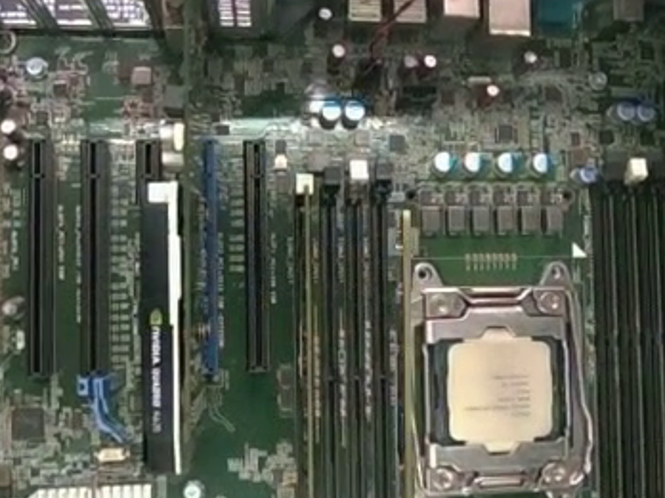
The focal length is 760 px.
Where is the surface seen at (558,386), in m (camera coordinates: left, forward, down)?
(-0.093, 0.306, 0.057)

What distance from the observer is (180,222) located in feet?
0.762

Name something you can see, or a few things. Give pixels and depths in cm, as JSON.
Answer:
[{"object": "processor socket", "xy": [492, 388], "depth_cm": 29.9}]

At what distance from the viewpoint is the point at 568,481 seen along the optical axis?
30.4 centimetres

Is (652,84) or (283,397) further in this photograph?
(652,84)

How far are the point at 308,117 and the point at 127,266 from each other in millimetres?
93

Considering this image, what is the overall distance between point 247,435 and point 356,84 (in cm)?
14.8

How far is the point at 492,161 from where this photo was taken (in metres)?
0.313

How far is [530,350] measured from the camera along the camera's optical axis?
302mm

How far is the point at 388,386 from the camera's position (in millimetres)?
301

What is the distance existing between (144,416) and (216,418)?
0.235 ft

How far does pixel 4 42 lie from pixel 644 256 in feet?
0.896

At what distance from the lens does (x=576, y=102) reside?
0.319 m

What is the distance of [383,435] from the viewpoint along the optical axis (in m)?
0.300

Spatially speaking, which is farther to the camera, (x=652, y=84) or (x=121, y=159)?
(x=652, y=84)

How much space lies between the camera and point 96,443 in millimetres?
292

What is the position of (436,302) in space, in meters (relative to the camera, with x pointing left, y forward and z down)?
(-0.042, 0.303, 0.022)
